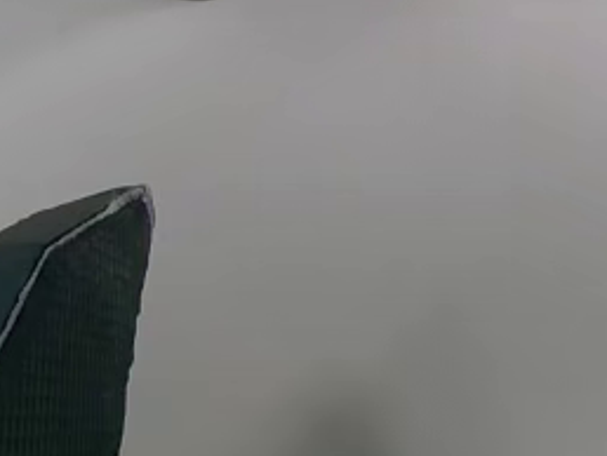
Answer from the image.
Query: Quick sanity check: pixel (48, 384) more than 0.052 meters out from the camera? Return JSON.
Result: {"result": true}
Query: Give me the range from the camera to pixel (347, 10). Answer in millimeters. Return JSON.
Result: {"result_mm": 198}
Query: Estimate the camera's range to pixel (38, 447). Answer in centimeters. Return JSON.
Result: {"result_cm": 7}
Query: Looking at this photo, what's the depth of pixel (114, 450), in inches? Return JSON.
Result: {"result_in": 4}
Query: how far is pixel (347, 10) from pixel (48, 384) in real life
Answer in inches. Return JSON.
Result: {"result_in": 5}
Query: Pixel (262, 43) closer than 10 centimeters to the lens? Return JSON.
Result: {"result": false}
